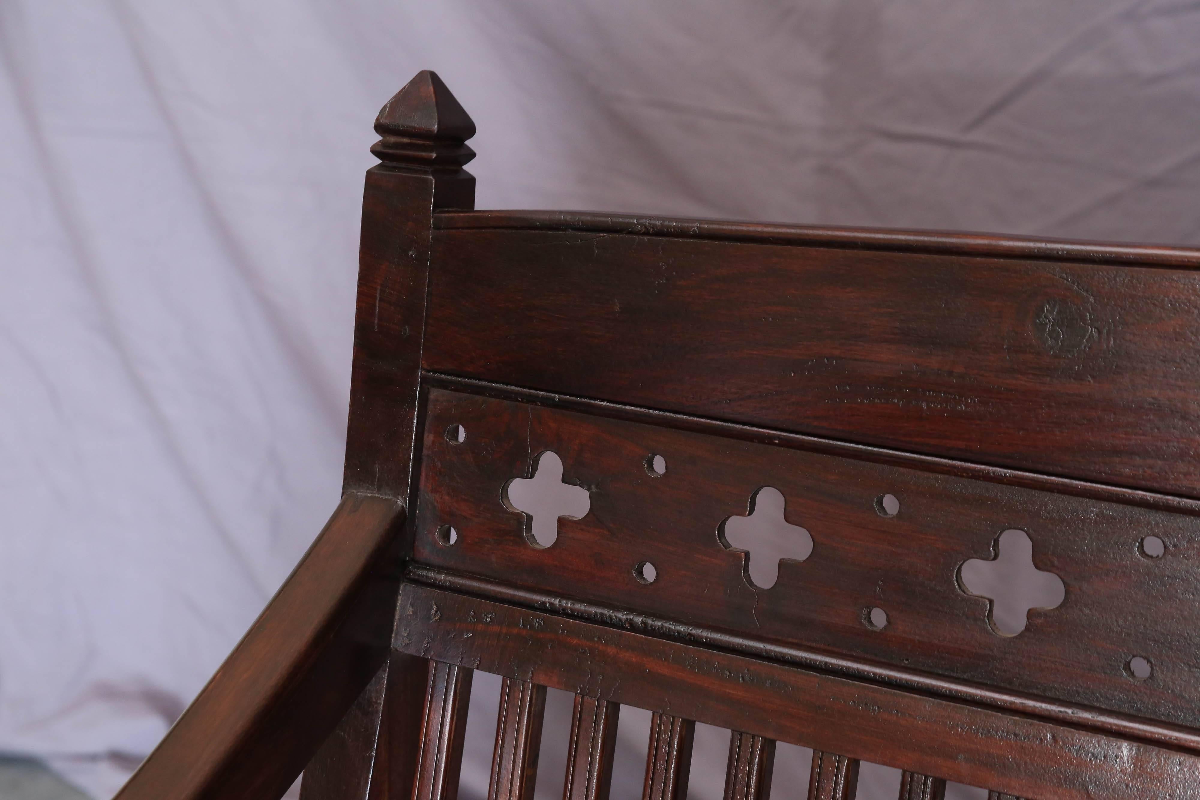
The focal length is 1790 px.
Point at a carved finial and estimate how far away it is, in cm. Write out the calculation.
Pixel: (424, 126)
Opposite edges: (381, 109), (474, 151)
Span in pixels = √((474 − 381)² + (151 − 109)²) = 102 px
Actual span ≈ 6.3 cm
Distance = focal length × actual span / span in pixels = 1790 × 6.3 / 102 = 110.6 cm
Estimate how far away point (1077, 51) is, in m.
1.472
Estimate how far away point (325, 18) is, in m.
1.634
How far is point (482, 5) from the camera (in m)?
1.605
